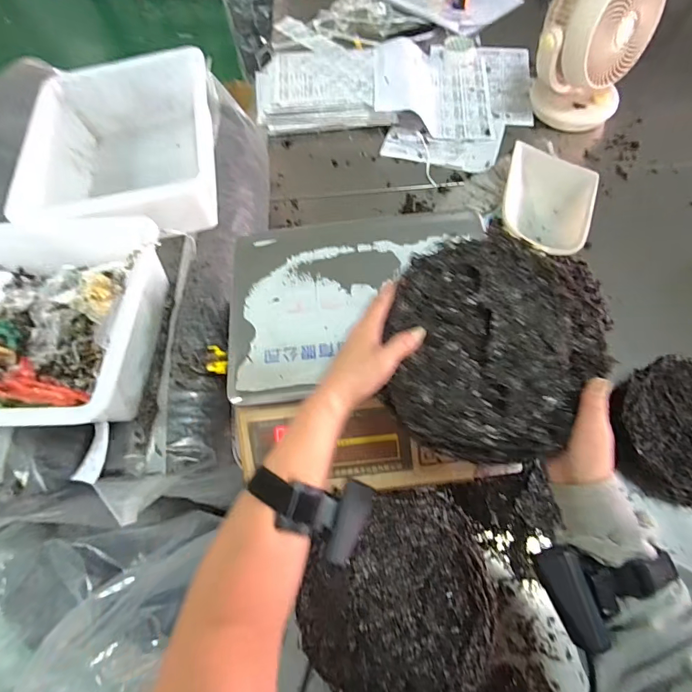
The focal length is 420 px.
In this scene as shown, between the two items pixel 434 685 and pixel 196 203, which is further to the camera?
pixel 196 203

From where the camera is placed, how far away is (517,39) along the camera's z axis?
4.321ft

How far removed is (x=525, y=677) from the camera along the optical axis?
1.837 ft

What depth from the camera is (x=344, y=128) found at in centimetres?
100.6

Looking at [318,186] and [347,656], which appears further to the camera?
[318,186]

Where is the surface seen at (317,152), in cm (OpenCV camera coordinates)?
(-6.4, -46.5, 99.1)

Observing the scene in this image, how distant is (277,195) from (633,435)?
2.659 feet

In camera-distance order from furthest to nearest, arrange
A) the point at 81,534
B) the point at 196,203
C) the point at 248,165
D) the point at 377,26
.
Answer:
the point at 377,26 > the point at 81,534 > the point at 248,165 > the point at 196,203

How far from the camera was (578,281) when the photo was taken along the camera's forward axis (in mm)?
755

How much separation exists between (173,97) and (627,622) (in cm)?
97.7

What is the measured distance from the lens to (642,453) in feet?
1.93

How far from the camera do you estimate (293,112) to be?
3.184 feet

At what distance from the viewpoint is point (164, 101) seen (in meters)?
0.79

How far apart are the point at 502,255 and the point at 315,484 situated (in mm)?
263

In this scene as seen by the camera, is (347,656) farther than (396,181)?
No

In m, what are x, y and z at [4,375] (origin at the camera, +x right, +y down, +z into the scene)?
(-0.424, 0.035, 0.554)

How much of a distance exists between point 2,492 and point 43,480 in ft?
0.13

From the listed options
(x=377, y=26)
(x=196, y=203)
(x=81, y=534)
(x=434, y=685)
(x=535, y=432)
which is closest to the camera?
(x=535, y=432)

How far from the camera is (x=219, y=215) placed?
27.76 inches

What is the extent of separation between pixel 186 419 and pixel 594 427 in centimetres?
47.9

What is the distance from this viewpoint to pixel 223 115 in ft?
2.65

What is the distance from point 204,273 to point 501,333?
480 millimetres

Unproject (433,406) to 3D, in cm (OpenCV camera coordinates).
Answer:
(7.9, 5.3, 36.8)
